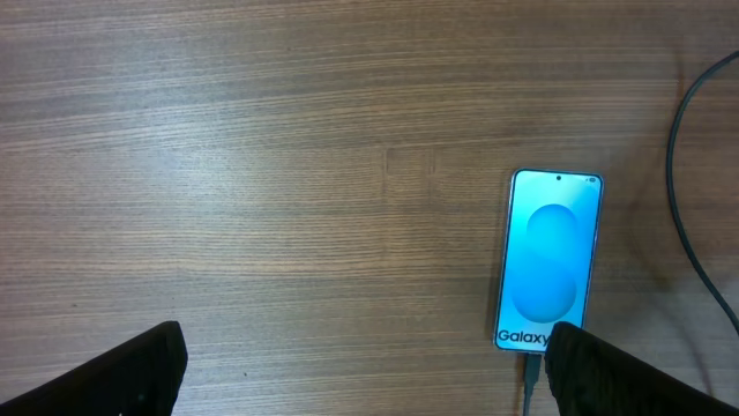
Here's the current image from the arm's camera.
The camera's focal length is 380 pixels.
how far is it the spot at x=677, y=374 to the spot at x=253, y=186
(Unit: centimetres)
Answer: Best guess: 38 centimetres.
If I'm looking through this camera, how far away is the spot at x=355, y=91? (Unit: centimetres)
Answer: It's about 29 centimetres away.
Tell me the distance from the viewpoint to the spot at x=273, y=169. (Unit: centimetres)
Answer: Roughly 29 centimetres.
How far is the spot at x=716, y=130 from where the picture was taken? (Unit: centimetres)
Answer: 29 centimetres, roughly.
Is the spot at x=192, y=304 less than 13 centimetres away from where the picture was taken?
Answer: Nope.
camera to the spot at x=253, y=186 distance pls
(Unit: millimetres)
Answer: Around 293 millimetres.
